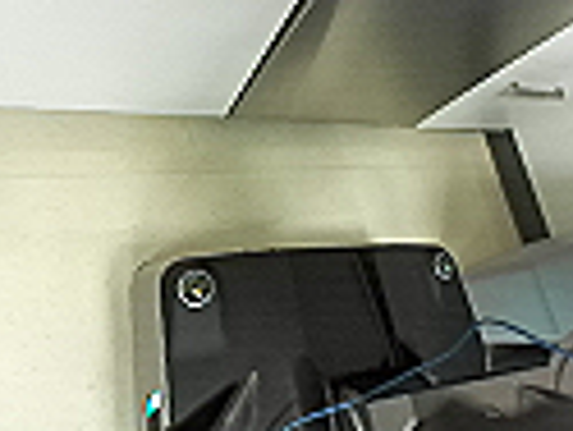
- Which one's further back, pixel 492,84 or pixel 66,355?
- pixel 492,84
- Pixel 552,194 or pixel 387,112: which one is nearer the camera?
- pixel 387,112
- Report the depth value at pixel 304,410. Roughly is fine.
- 63 cm
